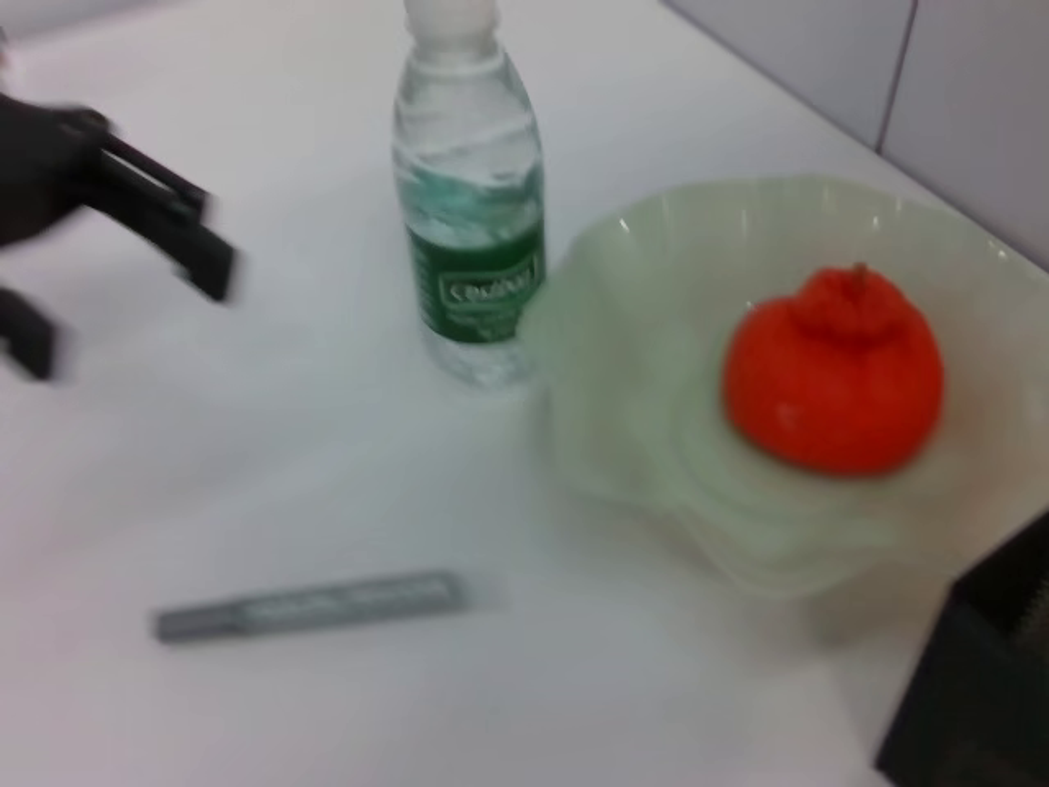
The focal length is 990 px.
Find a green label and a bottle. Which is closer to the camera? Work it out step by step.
Green label: pixel (476, 291), depth ≈ 41.2 cm
Bottle: pixel (467, 151), depth ≈ 37.1 cm
Compare the depths: 37.1 < 41.2
Closer to the camera: bottle
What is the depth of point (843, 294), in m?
0.384
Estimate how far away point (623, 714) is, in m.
0.348
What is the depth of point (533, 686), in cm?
35.7
